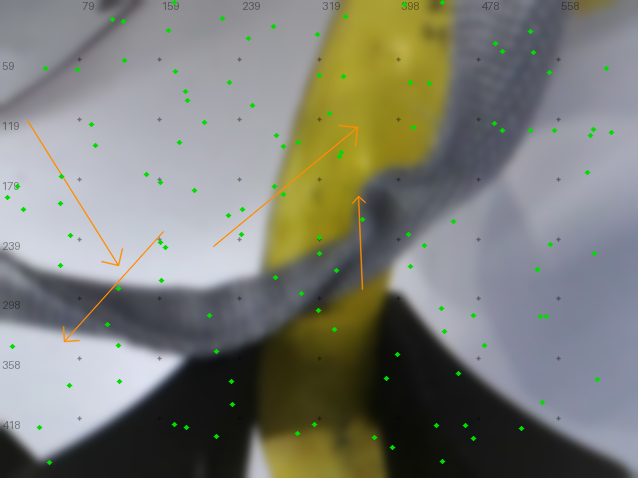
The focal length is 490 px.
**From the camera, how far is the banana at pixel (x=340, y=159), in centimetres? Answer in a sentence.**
I'd estimate 9.1 centimeters.

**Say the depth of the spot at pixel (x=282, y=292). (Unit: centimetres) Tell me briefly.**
Around 9.5 centimeters.

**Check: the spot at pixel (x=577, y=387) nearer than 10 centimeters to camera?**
No.

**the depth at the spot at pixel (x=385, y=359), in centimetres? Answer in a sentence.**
The spot at pixel (x=385, y=359) sits about 9.8 centimeters away.

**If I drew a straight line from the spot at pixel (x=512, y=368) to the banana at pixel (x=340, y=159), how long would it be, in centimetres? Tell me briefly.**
About 16.5 centimeters.

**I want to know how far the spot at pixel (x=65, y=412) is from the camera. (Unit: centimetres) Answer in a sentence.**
The depth is 24.0 centimeters.

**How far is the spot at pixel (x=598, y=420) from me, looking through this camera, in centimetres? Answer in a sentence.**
It's about 21.5 centimeters away.

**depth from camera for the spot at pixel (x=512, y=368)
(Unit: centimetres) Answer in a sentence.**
I'd say 21.4 centimeters.

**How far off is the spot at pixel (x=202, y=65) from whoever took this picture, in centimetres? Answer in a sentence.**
The camera is 19.1 centimeters from the spot at pixel (x=202, y=65).

